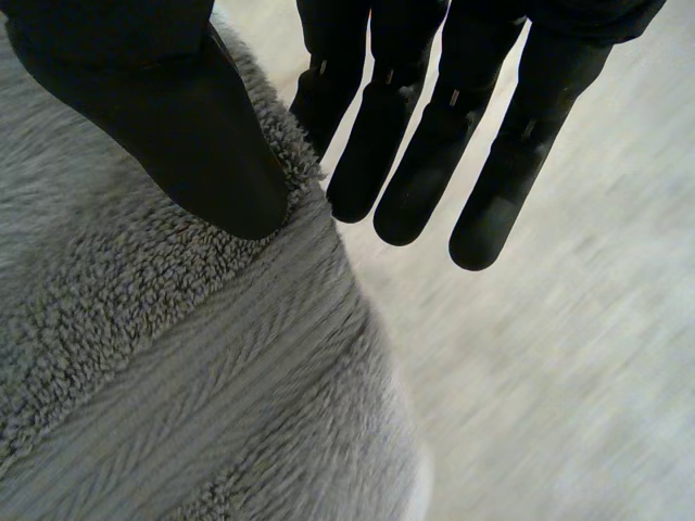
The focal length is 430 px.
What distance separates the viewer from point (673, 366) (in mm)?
595

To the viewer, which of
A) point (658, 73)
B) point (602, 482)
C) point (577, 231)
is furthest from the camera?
point (658, 73)

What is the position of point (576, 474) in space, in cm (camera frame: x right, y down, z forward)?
(29.0, 27.2, 52.9)

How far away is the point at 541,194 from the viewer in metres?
0.65

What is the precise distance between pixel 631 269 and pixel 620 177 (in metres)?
0.15

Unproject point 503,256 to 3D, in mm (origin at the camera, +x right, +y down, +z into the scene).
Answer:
(226, 0, 605)

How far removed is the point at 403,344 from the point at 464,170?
10.92 inches

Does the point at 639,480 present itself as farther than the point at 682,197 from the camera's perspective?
No

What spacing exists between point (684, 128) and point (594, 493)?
0.62m

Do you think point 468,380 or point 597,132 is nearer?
point 468,380

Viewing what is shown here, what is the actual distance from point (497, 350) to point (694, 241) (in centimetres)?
38.9

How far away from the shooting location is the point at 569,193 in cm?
65.5

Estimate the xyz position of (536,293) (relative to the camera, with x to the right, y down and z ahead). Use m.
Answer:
(0.270, 0.051, 0.596)

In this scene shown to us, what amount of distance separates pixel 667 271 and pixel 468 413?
389 millimetres

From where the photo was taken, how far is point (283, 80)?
63.8cm

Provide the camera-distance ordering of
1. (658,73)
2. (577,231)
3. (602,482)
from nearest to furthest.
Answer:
(602,482), (577,231), (658,73)

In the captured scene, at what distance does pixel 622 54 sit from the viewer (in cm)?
76.0

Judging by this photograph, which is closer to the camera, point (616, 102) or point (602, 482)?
point (602, 482)

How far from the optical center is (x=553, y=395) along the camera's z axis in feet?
1.82

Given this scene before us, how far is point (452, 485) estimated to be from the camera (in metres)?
0.50

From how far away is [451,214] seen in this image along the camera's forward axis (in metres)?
0.61

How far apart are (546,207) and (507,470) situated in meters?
0.37

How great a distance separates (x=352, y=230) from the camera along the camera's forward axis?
582 millimetres
